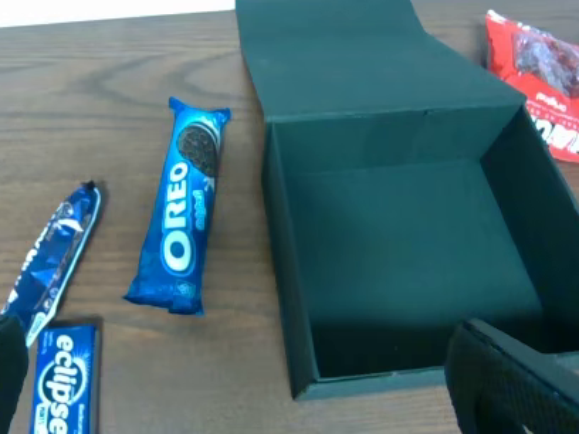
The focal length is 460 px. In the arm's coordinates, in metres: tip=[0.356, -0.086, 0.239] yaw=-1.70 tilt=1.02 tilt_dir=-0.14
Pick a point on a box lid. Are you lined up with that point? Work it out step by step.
Box lid: pixel (345, 58)
Going straight down, the gripper lands at: (227, 430)
Offset right in the picture: about 0.109 m
Offset up in the picture: about 0.309 m
Picture right, in the arm's axes = (cos(yaw), sin(yaw)) = (cos(-1.70), sin(-1.70)) = (-0.129, -0.992)
Picture up, in the arm's axes = (-sin(yaw), cos(yaw)) = (0.992, -0.129)
Move = offset right * picture right + offset up * picture up = 0.109 * (-0.129, -0.992) + 0.309 * (0.992, -0.129) = (0.292, -0.148) m
New position = tip + move = (0.356, -0.086) + (0.292, -0.148) = (0.648, -0.234) m
Distance to move = sqrt(0.292^2 + (-0.148)^2) = 0.327 m
Lined up (within 0.02 m)? 0.327 >= 0.02, so no
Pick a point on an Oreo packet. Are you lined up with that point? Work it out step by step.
Oreo packet: pixel (165, 287)
Going straight down, the gripper lands at: (227, 430)
Offset right in the picture: about -0.044 m
Offset up in the picture: about 0.086 m
Picture right, in the arm's axes = (cos(yaw), sin(yaw)) = (cos(-1.70), sin(-1.70)) = (-0.129, -0.992)
Picture up, in the arm's axes = (-sin(yaw), cos(yaw)) = (0.992, -0.129)
Move = offset right * picture right + offset up * picture up = -0.044 * (-0.129, -0.992) + 0.086 * (0.992, -0.129) = (0.091, 0.033) m
New position = tip + move = (0.356, -0.086) + (0.091, 0.033) = (0.447, -0.053) m
Distance to move = sqrt(0.091^2 + 0.033^2) = 0.097 m
Lined up (within 0.02 m)? 0.097 >= 0.02, so no
